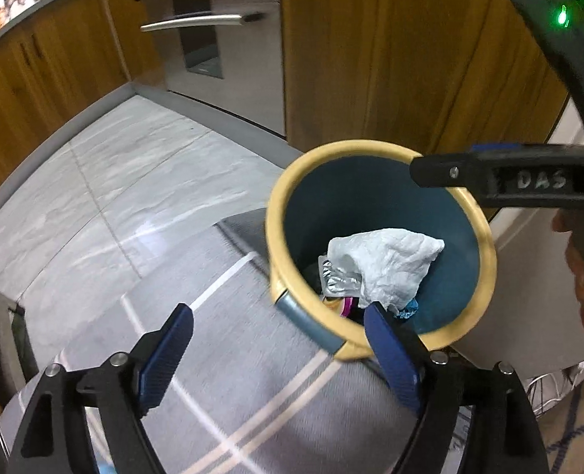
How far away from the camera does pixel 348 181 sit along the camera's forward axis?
337mm

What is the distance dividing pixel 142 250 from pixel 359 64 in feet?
1.898

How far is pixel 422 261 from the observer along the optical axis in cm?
30.5

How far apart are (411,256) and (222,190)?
1.568 ft

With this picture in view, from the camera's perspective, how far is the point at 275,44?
1.217 feet

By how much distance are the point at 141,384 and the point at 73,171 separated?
1.092 meters

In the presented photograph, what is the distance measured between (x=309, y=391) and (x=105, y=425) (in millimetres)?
179

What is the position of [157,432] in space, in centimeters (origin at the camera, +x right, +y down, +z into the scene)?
(-11.9, 17.8, 15.6)

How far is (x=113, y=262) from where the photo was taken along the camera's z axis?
1.663ft

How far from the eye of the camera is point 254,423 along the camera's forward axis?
0.170 meters

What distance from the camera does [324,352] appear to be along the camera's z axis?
0.661 feet

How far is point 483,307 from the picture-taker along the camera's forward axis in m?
0.186

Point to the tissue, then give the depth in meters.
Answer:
(388,260), 0.300 meters

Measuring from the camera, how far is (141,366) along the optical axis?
0.065m

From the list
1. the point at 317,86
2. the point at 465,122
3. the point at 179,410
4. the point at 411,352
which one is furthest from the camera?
the point at 317,86

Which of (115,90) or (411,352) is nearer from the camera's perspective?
(411,352)

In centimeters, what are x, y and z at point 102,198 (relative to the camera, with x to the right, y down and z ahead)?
(-57.9, -12.1, 62.1)

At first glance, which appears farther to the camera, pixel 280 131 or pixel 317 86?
pixel 280 131
